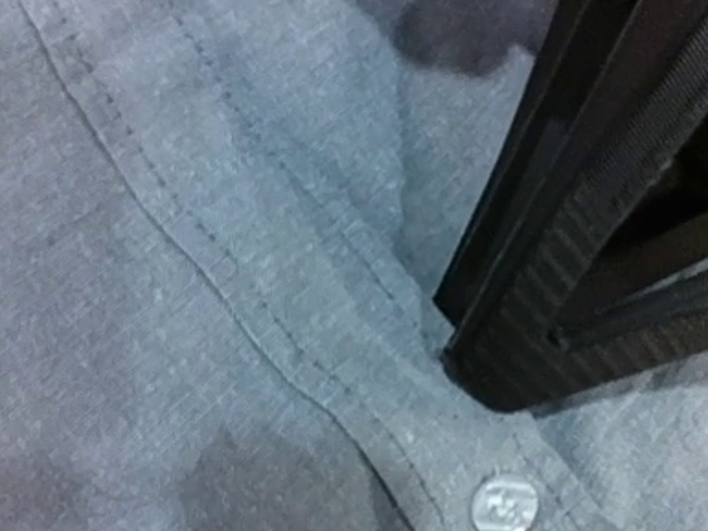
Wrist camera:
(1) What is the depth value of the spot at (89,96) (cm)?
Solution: 10.4 cm from the camera.
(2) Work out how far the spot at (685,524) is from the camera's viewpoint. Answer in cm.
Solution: That's 10.2 cm.
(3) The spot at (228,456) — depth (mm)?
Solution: 91 mm from the camera.
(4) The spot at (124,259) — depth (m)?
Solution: I'd estimate 0.096 m.
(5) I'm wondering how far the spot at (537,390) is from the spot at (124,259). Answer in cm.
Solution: Somewhere around 6.9 cm.
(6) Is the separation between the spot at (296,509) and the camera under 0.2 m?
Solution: yes
